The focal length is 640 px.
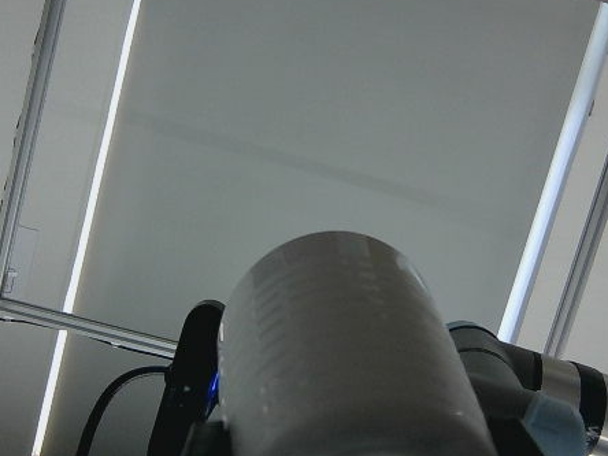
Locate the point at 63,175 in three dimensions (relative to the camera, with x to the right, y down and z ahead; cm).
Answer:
(-93.9, -20.4, 249.7)

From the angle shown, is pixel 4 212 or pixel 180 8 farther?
pixel 180 8

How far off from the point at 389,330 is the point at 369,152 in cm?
237.5

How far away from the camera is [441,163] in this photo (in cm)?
248.5

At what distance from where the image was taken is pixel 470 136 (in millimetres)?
2466

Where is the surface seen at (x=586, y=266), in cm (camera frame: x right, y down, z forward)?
(59.6, 8.1, 133.9)

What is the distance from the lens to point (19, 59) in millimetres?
2364

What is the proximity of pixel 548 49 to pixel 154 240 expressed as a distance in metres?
1.696

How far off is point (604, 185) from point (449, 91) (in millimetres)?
1202

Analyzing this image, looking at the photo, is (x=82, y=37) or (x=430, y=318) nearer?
(x=430, y=318)

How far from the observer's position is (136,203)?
2520 mm

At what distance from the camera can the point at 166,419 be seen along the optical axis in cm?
34.9

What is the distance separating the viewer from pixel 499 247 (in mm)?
2535

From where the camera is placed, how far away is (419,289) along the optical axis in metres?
0.168

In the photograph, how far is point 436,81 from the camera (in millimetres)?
2435

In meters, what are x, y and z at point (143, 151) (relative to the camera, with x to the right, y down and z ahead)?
(-0.628, -0.300, 2.490)

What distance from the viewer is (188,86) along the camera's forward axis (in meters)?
2.450

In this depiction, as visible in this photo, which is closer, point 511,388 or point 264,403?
point 264,403

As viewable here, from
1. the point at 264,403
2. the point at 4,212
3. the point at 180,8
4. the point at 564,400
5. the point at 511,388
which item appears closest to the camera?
the point at 264,403

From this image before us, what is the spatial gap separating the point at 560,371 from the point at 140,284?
87.42 inches

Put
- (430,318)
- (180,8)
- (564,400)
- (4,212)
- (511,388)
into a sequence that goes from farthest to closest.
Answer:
(180,8)
(4,212)
(564,400)
(511,388)
(430,318)

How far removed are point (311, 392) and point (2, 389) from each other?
2.778m

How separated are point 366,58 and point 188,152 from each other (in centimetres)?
77.8
